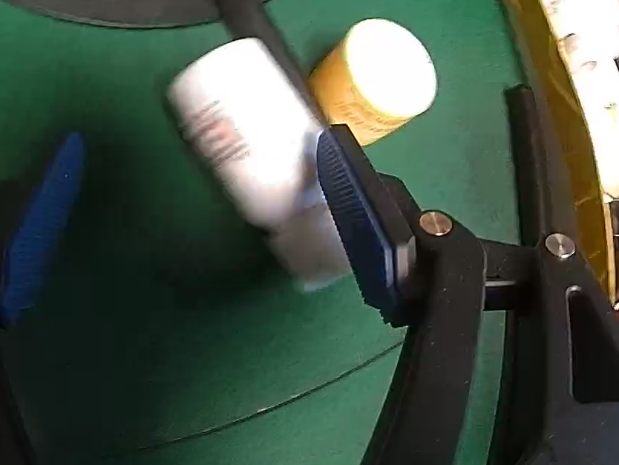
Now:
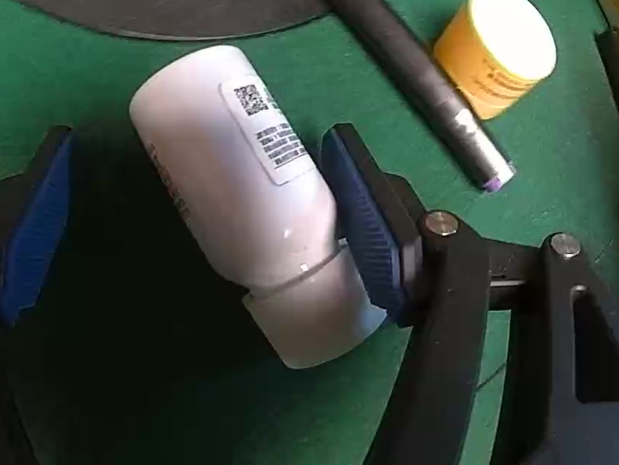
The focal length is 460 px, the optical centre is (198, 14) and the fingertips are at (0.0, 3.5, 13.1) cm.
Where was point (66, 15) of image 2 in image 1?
out of view
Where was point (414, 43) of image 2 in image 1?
[290, 62]
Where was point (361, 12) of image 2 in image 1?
[243, 25]
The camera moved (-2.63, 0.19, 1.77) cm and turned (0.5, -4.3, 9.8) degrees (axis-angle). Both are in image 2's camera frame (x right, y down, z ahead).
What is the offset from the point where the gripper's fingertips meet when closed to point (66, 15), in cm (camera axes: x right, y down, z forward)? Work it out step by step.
Match in image 1: out of view, so can't triangulate
Depth by eye: about 15.2 cm
Right of the camera = (x - centre x) * depth / focal length = (66 - 198) * 15.2 / 460 = -4.4 cm
Down from the camera = (y - centre y) * depth / focal length = (15 - 14) * 15.2 / 460 = 0.0 cm
From the fingertips = (right, down, depth) - fingertips = (-4.4, 0.0, 15.2) - (0.0, 3.5, 13.1) = (-4.4, -3.5, 2.1) cm
Is that point where the fingertips would close? no
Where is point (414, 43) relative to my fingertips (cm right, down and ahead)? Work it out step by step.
Match in image 1: (290, 62)
Lens distortion: too large to triangulate
Depth by eye: about 14.8 cm
Right of the camera: about 7.6 cm
Down from the camera: about 1.0 cm
From the fingertips = (right, down, depth) - fingertips = (7.6, 1.0, 14.8) - (0.0, 3.5, 13.1) = (7.6, -2.5, 1.7) cm
Is that point where the fingertips would close? no
